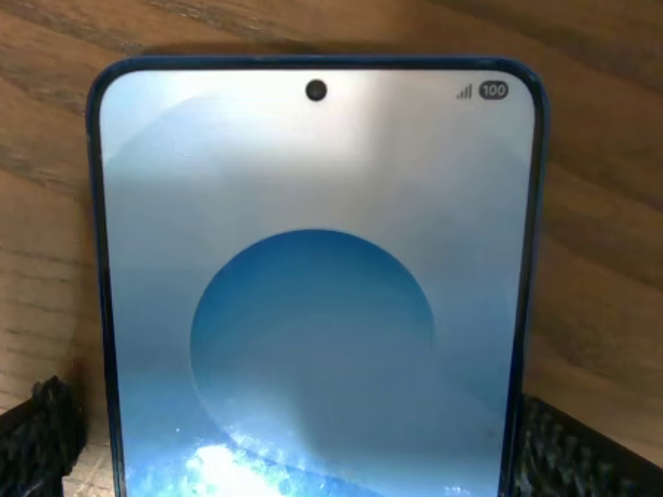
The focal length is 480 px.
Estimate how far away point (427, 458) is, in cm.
9.3
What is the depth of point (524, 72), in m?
0.08
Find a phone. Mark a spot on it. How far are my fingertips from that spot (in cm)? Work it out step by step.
Where the fingertips would meet: pixel (283, 423), depth ≈ 9.5 cm
Phone: pixel (316, 183), depth ≈ 8.3 cm
Ahead = object depth - fingertip depth = 8.3 - 9.5 = -1.2 cm
Right of the fingertips ≈ 0.6 cm
Down from the fingertips ≈ -4.6 cm
Straight-line distance = sqrt(ahead^2 + right^2 + down^2) = sqrt((-1.2)^2 + 0.6^2 + (-4.6)^2) = 4.8 cm
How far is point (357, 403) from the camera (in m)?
0.09
